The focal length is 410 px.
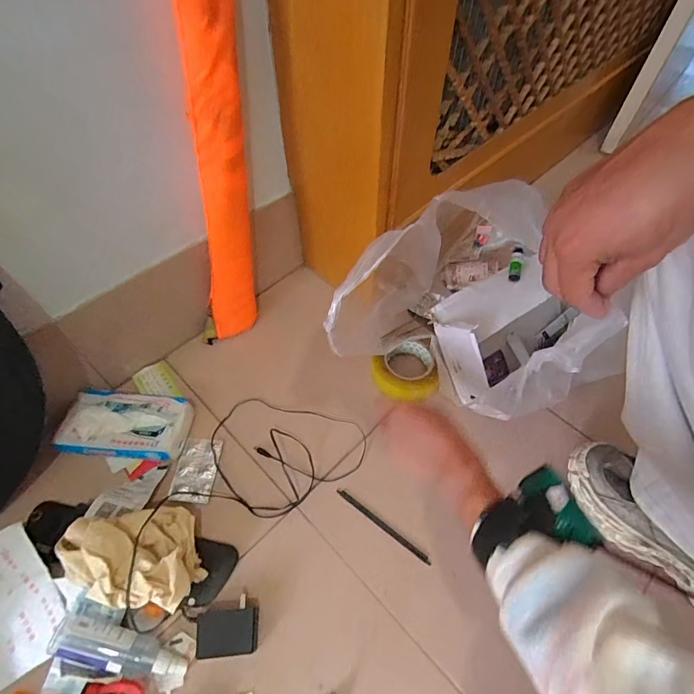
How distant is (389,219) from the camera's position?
0.605 m

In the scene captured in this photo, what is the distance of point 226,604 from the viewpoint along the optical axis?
1.680 feet

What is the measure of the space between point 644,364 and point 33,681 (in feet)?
2.438

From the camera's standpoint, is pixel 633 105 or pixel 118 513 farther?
pixel 633 105

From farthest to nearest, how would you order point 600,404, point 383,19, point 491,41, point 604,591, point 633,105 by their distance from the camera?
point 633,105
point 600,404
point 491,41
point 383,19
point 604,591

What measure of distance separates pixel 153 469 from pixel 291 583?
0.257 metres

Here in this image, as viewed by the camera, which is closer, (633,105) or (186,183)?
(186,183)

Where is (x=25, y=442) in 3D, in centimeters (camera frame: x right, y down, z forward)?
(-49.2, 14.5, 63.1)

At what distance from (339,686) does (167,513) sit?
0.290m

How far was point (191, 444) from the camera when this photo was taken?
24.86 inches

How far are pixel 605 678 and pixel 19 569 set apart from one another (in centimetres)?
59.2

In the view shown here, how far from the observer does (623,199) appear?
239 mm

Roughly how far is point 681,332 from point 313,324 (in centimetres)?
54.3

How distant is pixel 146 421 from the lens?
2.021 feet

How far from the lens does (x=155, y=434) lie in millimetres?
607

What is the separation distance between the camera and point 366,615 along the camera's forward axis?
515 mm

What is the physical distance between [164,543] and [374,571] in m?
0.268

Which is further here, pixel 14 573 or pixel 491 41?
pixel 491 41

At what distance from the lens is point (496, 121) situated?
71.8cm

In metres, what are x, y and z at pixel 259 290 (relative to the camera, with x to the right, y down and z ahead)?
(-0.176, -0.113, 0.827)

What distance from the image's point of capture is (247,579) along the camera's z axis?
0.532m

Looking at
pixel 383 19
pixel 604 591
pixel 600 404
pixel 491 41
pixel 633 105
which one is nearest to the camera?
pixel 604 591

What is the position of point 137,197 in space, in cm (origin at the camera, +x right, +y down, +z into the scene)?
(-31.3, -22.3, 61.5)
